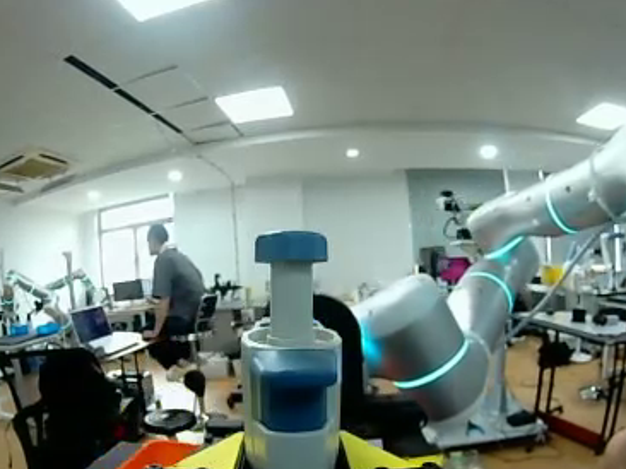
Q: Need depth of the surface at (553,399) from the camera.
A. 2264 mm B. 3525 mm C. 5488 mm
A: A
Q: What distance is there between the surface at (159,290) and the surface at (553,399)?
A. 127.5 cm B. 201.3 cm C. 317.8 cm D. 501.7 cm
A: C
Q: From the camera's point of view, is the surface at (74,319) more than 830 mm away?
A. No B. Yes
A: B
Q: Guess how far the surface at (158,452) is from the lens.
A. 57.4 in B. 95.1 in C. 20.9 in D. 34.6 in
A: C
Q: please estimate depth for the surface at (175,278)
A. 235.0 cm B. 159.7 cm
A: A
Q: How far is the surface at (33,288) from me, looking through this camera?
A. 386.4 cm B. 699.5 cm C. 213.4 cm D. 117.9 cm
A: C
